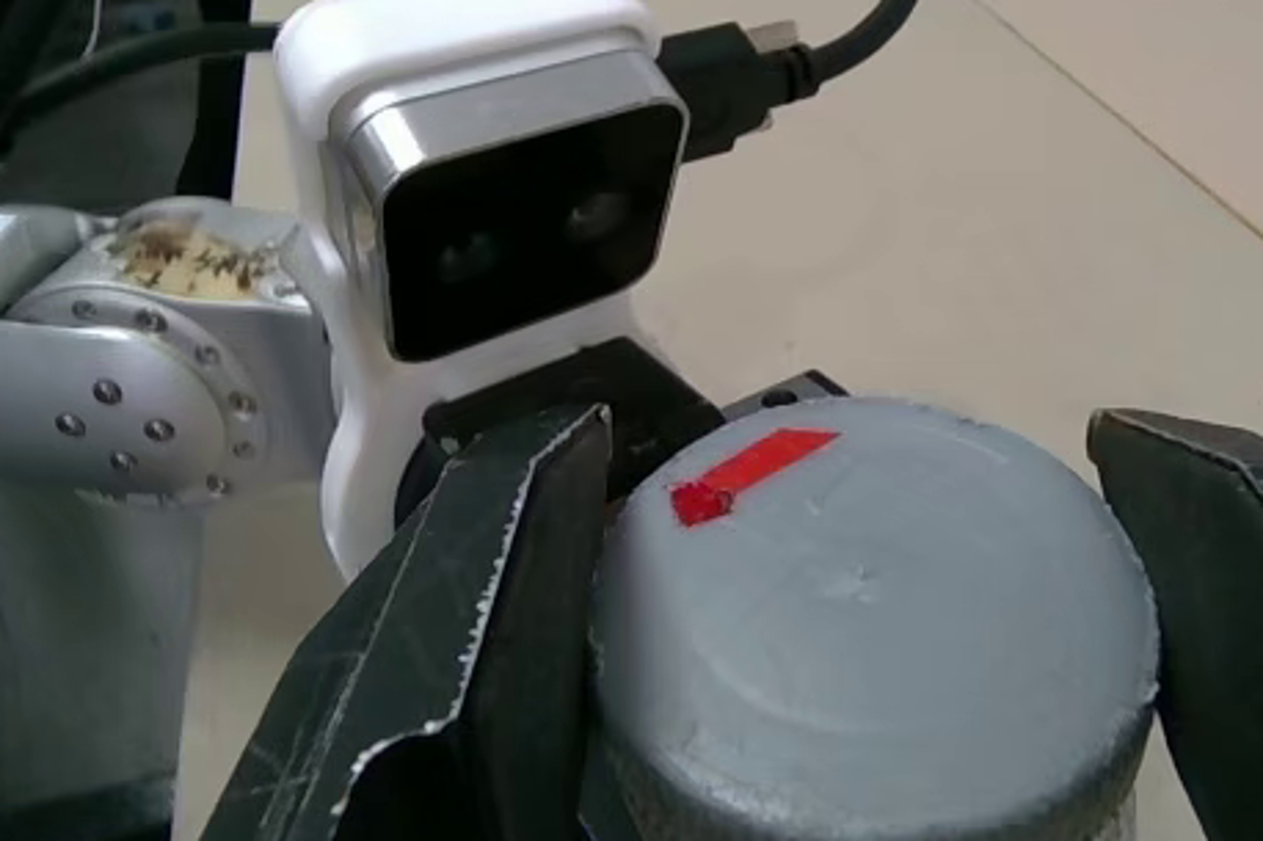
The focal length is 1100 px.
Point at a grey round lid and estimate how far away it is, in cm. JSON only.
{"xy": [875, 635], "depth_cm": 8.3}
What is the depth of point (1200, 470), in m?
0.082
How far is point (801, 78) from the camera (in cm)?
17.6
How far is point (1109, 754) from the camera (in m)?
0.076
